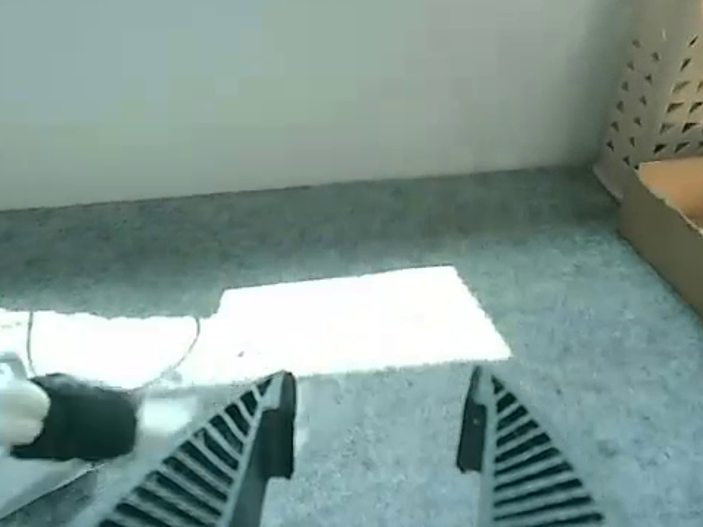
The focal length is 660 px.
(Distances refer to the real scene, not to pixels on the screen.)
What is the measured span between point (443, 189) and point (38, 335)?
1.015 feet

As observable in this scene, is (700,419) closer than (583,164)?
Yes

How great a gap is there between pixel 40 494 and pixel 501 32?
0.417 m

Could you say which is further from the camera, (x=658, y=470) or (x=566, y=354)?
(x=566, y=354)

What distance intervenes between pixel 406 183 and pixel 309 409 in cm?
24.6

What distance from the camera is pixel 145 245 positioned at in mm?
456

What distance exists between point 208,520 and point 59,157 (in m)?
0.442

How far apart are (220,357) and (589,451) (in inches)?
7.86

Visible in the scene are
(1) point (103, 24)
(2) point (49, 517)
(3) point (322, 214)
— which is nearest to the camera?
(2) point (49, 517)

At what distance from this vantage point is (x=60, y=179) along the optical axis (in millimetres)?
485

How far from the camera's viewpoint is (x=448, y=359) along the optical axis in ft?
1.225

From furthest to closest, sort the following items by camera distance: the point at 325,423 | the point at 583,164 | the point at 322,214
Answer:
the point at 583,164 → the point at 322,214 → the point at 325,423

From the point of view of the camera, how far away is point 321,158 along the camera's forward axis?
519 millimetres

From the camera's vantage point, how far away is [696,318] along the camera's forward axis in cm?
40.7

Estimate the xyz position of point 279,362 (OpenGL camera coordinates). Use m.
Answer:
(-0.041, -0.055, -0.369)

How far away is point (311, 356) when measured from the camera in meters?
0.373

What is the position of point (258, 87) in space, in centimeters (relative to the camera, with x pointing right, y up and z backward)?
(-6.7, 12.7, -47.5)

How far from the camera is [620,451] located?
32.5cm

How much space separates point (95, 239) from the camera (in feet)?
1.508

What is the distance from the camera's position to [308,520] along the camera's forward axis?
0.292 meters

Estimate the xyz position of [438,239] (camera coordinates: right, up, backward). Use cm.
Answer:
(6.2, 1.7, -47.0)

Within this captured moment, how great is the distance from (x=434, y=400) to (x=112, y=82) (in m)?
0.303

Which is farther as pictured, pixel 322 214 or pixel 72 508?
pixel 322 214
